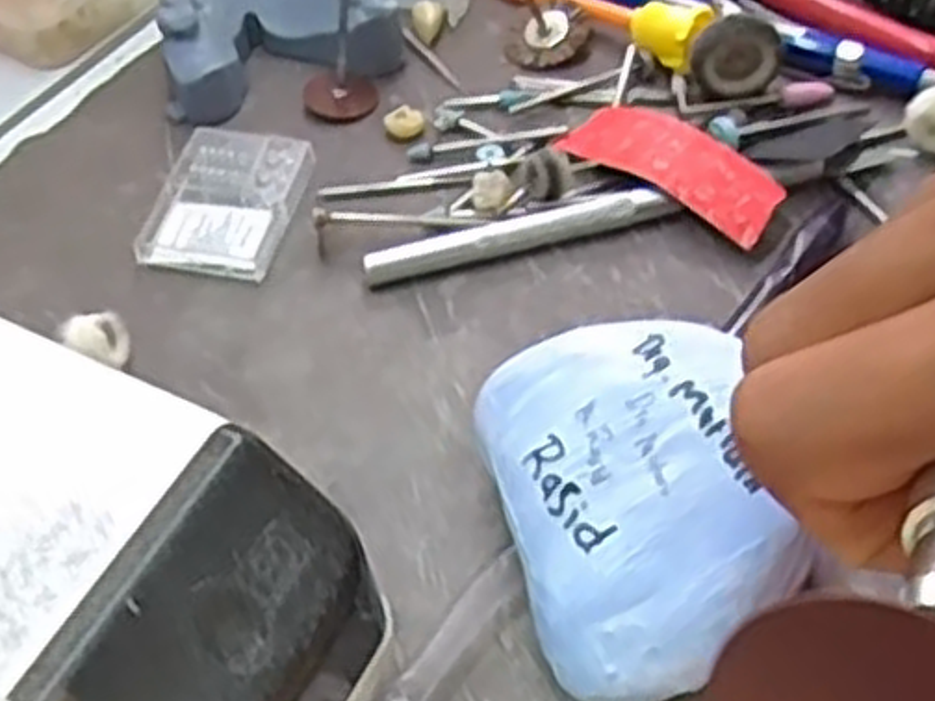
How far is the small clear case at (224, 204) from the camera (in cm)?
31.7
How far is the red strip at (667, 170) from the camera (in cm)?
30.8
